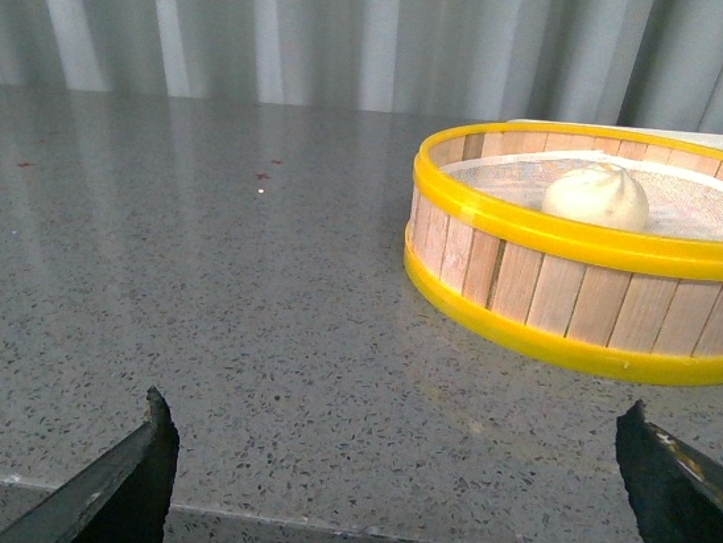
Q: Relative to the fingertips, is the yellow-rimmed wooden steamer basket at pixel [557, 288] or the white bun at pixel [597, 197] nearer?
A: The yellow-rimmed wooden steamer basket.
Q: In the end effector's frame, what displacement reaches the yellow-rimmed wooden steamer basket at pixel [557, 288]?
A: Right by 3.3 inches; down by 1.3 inches; forward by 5.0 inches.
